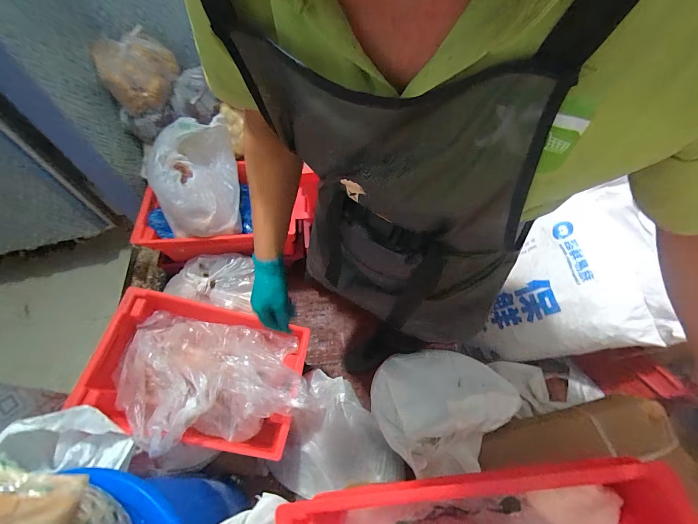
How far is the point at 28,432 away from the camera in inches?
26.80

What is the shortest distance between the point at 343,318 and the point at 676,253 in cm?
110.4

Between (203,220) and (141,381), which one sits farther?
(203,220)

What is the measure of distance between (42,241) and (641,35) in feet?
6.505

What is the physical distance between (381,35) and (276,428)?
0.986m

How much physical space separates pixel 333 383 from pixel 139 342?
23.86 inches

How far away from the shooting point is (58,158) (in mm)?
1240

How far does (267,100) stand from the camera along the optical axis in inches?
12.29

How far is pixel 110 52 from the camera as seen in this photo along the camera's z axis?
1088 mm

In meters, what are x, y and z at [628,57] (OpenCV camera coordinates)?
(0.148, -0.108, 0.166)

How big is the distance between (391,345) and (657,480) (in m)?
0.873

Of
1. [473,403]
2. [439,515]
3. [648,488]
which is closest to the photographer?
[648,488]

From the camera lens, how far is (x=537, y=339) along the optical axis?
89.9 cm

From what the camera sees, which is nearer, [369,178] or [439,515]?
[369,178]

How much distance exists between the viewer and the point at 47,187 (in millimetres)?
1128

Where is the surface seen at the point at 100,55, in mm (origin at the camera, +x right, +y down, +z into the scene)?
(-865, -717, 1098)

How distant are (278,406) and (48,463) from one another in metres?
0.524

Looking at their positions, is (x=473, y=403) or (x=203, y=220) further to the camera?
(x=203, y=220)

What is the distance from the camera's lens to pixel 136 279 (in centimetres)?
133.7

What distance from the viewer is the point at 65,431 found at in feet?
2.347

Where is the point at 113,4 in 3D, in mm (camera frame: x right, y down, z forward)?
(-810, -885, 1083)

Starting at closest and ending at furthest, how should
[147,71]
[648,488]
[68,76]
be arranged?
[648,488] < [68,76] < [147,71]

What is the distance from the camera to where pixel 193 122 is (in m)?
1.122
